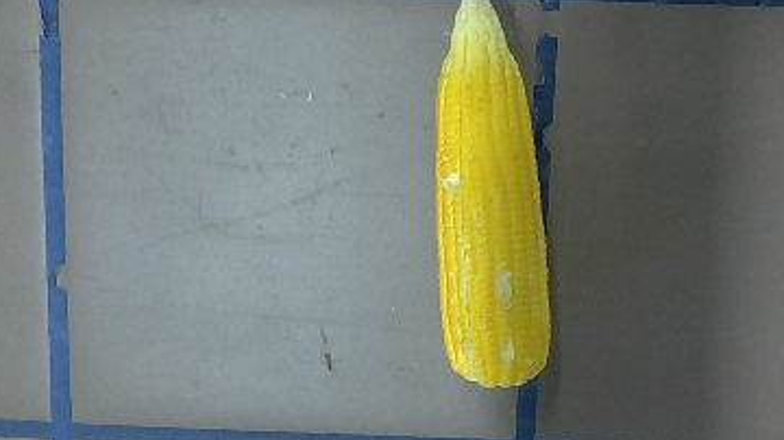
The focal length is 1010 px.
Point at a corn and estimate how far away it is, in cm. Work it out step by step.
Location: (495, 310)
Endpoints: (436, 193), (538, 187)
Apparent span = sqrt((538 - 436)^2 + (193 - 187)^2) = 102 px
Physical span ≈ 4.7 cm
Distance = focal length * physical span / apparent span = 1010 * 4.7 / 102 = 46.5 cm
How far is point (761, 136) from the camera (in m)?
0.490
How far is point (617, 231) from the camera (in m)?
0.501
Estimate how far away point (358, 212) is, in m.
0.501
